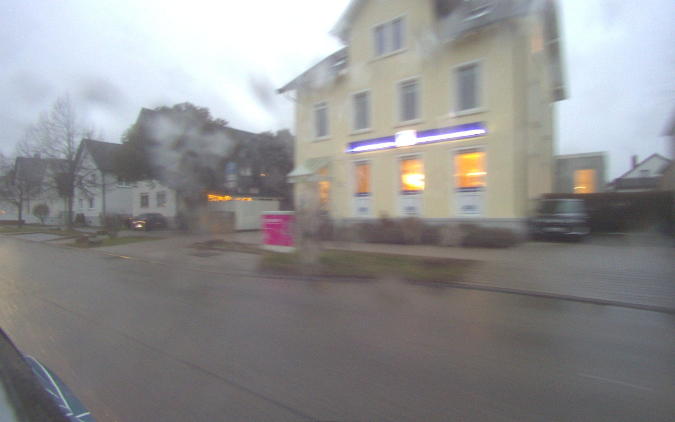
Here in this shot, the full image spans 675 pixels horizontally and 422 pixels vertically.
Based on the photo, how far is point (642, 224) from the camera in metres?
14.9

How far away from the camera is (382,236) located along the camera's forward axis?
47.6ft

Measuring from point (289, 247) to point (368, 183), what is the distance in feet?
24.8

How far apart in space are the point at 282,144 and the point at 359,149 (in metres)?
13.0

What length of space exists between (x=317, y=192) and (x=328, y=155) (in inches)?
89.3

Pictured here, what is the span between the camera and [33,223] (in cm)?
5336

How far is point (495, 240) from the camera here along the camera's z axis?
1199 centimetres

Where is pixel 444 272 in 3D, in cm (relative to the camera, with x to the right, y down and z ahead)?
(265, 142, 824)

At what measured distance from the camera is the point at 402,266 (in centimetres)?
932

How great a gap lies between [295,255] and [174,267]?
12.3 ft

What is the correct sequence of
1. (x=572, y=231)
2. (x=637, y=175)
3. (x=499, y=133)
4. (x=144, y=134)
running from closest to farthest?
(x=572, y=231) < (x=499, y=133) < (x=144, y=134) < (x=637, y=175)

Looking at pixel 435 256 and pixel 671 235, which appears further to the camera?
pixel 671 235

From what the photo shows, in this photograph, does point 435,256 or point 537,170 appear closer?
point 435,256

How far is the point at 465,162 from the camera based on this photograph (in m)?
15.2

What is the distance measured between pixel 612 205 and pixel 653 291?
11496 mm

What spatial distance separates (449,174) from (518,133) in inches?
120

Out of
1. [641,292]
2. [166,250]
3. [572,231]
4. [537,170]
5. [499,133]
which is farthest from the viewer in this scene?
[537,170]

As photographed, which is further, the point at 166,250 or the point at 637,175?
the point at 637,175

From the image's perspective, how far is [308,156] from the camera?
66.9ft

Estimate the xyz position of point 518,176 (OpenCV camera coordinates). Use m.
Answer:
(7.20, -1.26, 13.58)

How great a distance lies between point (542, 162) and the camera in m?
18.0

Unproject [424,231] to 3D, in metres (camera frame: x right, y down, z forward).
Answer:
(3.66, 0.85, 13.99)

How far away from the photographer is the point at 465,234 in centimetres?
1254
